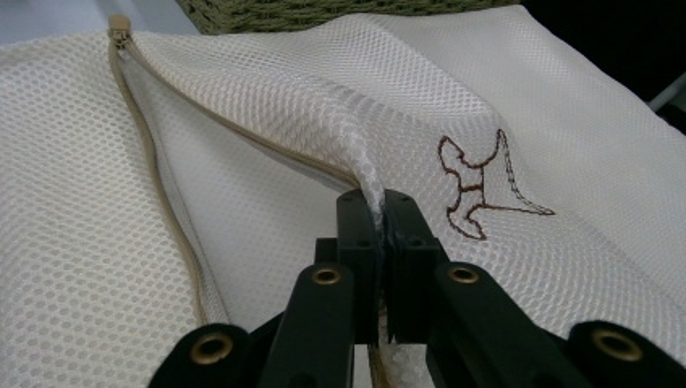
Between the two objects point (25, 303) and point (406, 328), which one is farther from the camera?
point (25, 303)

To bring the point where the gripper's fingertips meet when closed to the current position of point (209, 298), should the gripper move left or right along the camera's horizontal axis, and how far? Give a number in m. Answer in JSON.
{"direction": "left", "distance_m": 0.068}

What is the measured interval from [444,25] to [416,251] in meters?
0.323

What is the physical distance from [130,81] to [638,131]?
1.267 ft

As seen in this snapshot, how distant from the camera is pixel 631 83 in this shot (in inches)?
64.51

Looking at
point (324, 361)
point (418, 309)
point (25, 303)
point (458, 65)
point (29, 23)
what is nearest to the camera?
point (324, 361)

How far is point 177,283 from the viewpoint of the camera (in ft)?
0.506

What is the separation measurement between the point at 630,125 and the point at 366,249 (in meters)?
0.337

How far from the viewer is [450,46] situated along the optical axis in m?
0.322

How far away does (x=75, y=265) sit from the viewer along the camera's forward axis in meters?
0.149

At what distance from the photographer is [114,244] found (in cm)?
15.8

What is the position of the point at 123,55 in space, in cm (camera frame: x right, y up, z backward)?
(-12.9, 8.2, -20.6)

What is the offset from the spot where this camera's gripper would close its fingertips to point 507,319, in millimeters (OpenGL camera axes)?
(18, -14, 56)

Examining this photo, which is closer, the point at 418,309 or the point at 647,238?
the point at 418,309

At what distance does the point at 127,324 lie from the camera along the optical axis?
0.465ft

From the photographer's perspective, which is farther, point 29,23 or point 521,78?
point 521,78

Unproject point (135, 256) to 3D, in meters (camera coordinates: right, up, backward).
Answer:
(-0.093, -0.028, -0.157)

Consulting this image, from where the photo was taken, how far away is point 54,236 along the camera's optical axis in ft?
0.506

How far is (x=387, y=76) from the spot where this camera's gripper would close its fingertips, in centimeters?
17.1

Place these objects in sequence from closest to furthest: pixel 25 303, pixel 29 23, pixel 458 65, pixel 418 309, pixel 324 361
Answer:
pixel 324 361, pixel 418 309, pixel 25 303, pixel 29 23, pixel 458 65

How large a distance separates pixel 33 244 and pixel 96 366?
0.061 metres

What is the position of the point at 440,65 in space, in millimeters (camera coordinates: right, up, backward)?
(85, 111, -303)

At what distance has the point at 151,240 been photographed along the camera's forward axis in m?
0.163

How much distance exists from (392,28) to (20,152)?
0.271 m

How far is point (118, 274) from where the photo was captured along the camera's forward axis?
0.152m

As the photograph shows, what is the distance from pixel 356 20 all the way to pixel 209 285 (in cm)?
22.9

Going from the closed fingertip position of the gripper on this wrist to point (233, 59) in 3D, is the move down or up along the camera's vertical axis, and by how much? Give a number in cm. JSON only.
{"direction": "up", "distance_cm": 9.7}
